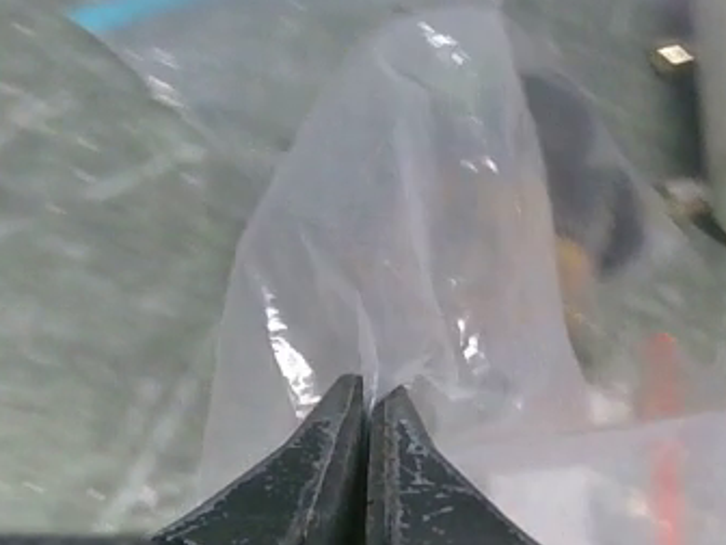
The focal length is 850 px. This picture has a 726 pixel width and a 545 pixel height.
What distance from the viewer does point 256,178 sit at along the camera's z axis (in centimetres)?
41.5

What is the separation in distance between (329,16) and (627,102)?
23.1cm

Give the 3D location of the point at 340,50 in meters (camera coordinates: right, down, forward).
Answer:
(-0.012, -0.123, 0.475)

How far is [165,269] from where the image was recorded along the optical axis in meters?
0.374

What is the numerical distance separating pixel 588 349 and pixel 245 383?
210mm

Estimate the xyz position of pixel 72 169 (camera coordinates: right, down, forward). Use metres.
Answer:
(-0.125, -0.044, 0.372)

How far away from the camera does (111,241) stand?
14.48 inches

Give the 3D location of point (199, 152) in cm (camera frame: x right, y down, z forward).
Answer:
(-7.7, -5.6, 40.5)

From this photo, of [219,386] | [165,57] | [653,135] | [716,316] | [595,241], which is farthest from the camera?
[653,135]

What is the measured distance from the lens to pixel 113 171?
14.97 inches

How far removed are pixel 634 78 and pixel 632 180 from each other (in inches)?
3.69

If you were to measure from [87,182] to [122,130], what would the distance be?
0.106ft

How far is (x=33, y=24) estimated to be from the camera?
0.389 meters

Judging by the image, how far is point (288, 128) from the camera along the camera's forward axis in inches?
17.16

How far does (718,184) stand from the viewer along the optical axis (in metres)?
0.505

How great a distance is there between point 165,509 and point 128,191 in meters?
0.139

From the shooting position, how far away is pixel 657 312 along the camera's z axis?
0.519 m

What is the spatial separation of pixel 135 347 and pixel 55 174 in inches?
3.24

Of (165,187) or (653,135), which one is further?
(653,135)

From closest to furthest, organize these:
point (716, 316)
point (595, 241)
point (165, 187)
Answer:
1. point (165, 187)
2. point (595, 241)
3. point (716, 316)

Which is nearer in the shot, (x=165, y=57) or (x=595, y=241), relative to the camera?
(x=165, y=57)

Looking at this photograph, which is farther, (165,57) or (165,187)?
(165,57)

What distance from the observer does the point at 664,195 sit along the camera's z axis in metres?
0.554
